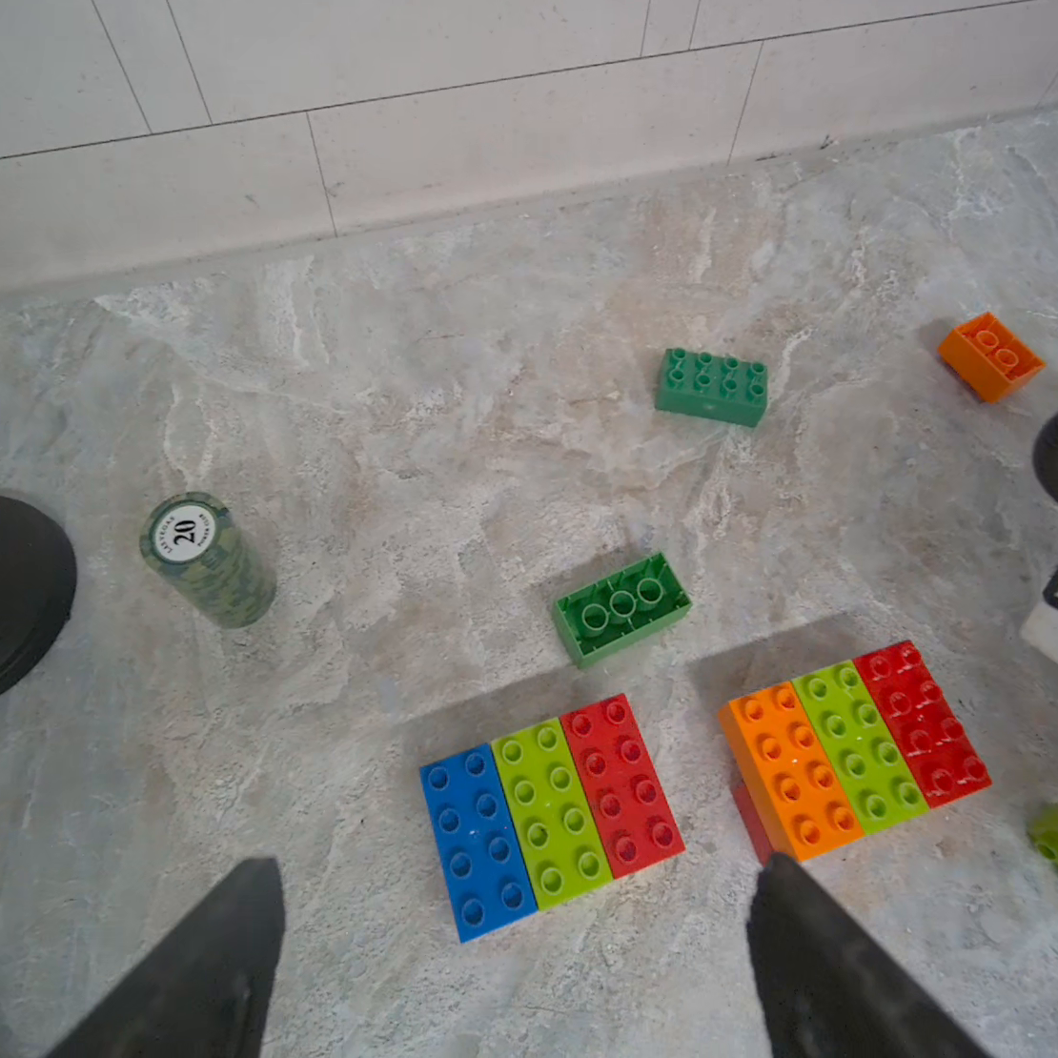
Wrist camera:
- How long do you think the green cylindrical can at (195, 547) is?
(a) 5 in
(b) 3 in
- b
